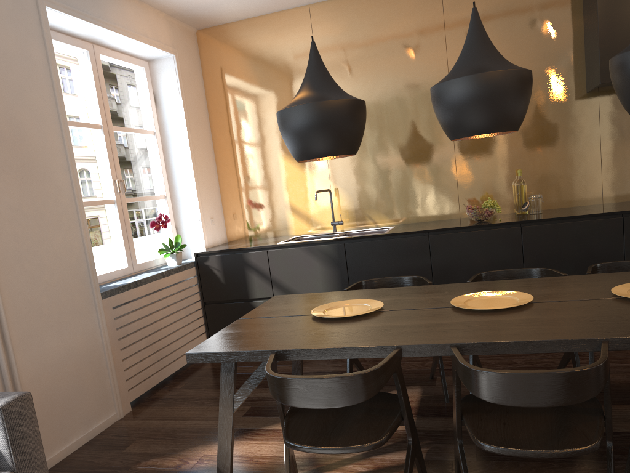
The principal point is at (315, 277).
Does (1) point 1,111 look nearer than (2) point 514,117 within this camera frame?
No

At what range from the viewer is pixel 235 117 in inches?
193

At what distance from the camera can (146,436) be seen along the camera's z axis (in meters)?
3.14

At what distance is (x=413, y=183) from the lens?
15.0 feet

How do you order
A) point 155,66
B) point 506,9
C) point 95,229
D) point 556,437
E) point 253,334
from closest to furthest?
point 556,437 < point 253,334 < point 506,9 < point 155,66 < point 95,229

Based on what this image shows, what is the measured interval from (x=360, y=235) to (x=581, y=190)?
1.77 m

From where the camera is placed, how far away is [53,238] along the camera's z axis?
3.04 meters

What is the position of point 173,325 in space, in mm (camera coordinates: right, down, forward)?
(-1074, 365, 4136)

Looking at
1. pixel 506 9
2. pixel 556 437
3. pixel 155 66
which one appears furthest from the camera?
pixel 155 66

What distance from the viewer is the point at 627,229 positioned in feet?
11.7

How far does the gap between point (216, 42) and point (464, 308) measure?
11.9ft

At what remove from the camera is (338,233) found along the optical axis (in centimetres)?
462

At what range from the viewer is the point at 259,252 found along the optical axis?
170 inches

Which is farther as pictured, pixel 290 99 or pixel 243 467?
pixel 290 99

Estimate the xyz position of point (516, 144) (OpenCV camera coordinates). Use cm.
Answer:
(159, -105, 430)

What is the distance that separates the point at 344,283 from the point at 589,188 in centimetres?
204

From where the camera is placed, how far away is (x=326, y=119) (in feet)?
7.56

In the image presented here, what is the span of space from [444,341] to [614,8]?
2.94m

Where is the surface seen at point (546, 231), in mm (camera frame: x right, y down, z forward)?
(1579, -315, 3709)

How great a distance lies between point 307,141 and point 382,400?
3.74ft

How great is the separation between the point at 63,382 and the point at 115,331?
523 millimetres

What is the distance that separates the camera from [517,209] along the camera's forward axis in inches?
168

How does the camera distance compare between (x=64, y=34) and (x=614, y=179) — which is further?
(x=614, y=179)
